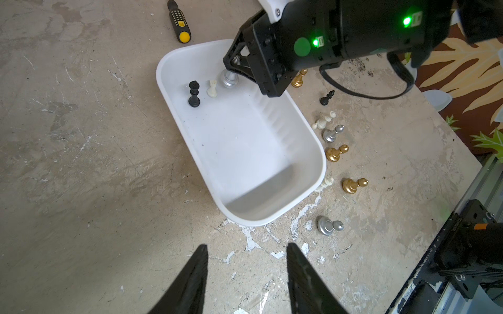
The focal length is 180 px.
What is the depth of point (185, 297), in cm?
6.2
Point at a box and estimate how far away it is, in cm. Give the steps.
Position in the image: (324, 163)
Opposite edges: (198, 43), (288, 210)
Size in the image = √((288 − 198)² + (210 − 43)²) = 190 px
Physical size ≈ 24.4 cm
Depth = focal length × physical size / size in the image = 180 × 24.4 / 190 = 23.1 cm
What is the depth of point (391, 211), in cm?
32.2
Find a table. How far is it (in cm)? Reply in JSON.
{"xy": [82, 135], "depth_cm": 23.3}
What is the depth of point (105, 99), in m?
0.258
